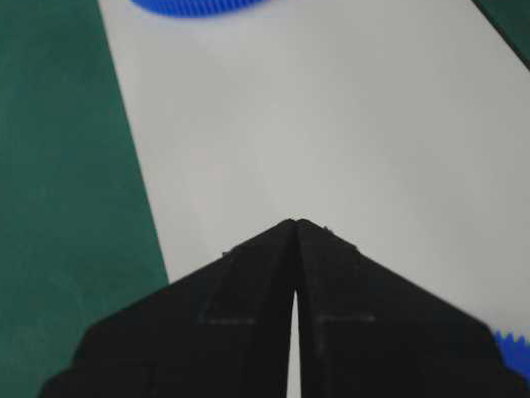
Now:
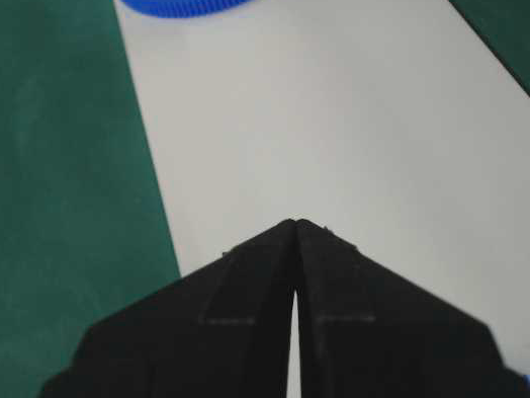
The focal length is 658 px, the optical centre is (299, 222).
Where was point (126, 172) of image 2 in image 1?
[108, 158]
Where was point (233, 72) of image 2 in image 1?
[218, 52]
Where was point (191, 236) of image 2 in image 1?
[176, 227]
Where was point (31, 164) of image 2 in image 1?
[9, 150]
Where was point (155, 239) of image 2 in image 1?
[139, 230]
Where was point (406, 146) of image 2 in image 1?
[399, 131]
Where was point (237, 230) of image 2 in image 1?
[224, 221]
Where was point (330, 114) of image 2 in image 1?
[320, 97]
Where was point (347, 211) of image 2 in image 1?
[338, 200]
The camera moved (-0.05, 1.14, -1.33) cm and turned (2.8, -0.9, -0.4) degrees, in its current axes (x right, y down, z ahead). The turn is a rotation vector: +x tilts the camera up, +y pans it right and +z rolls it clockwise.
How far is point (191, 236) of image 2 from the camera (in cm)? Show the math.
In image 1: (176, 227)
Lens distortion: small
With the camera's turn undone = (176, 227) rotated by (-2.8, 0.9, 0.4) degrees = (186, 258)
Disparity in y = 258 - 236 = 22 px
Pixels from centre = 258 - 222 = 36 px
Depth = (focal length * move down - pixels from centre * move ahead) / disparity = (658 * 1.14 - 36 * (-1.33)) / 22 = (750.12 - (-47.88)) / 22 = 798 / 22 = 36.3 cm
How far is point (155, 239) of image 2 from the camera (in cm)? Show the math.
In image 1: (139, 230)
Lens distortion: small
With the camera's turn undone = (139, 230) rotated by (-2.8, 0.9, 0.4) degrees = (149, 261)
Disparity in y = 261 - 239 = 22 px
Pixels from centre = 261 - 222 = 39 px
Depth = (focal length * move down - pixels from centre * move ahead) / disparity = (658 * 1.14 - 39 * (-1.33)) / 22 = (750.12 - (-51.87)) / 22 = 801.99 / 22 = 36.5 cm
